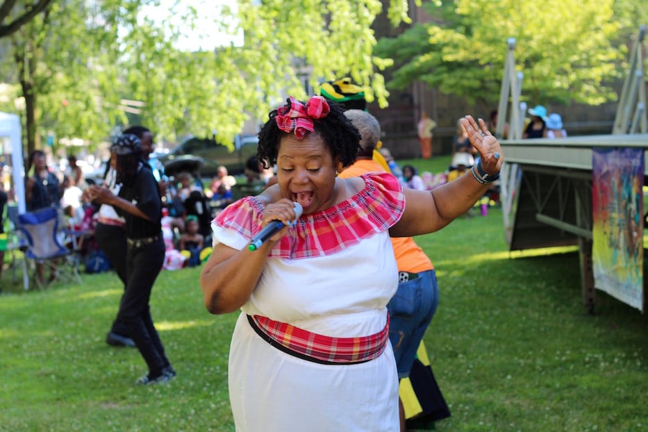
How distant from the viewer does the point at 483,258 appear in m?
12.2

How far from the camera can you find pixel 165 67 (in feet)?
60.0

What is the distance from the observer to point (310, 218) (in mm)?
2893

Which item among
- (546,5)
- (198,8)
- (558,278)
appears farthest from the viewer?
(546,5)

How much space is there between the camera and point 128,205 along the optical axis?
257 inches

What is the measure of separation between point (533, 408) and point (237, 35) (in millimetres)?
14095

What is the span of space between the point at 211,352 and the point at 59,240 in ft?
21.4

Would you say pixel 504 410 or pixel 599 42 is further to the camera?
pixel 599 42

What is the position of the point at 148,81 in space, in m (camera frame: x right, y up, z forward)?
(-3.86, 2.97, 18.55)

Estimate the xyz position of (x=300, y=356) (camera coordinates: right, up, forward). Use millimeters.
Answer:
(-79, -471, 2812)

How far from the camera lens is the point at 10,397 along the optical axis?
684cm

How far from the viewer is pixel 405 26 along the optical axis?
1553 inches

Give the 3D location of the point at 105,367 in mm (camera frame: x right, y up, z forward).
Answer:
(-1986, -1382, 7656)

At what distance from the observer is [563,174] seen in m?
7.80

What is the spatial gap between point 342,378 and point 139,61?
53.7 feet

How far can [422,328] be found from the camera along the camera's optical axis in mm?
4438

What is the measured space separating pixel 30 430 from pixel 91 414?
0.47 meters

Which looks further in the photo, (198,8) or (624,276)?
(198,8)

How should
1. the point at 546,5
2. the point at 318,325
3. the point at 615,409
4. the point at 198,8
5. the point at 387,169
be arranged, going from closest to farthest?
the point at 318,325 → the point at 387,169 → the point at 615,409 → the point at 198,8 → the point at 546,5

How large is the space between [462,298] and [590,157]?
10.8 ft

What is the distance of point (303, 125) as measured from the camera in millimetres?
2832

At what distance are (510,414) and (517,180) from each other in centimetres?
541

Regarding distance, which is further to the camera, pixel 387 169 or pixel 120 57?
pixel 120 57
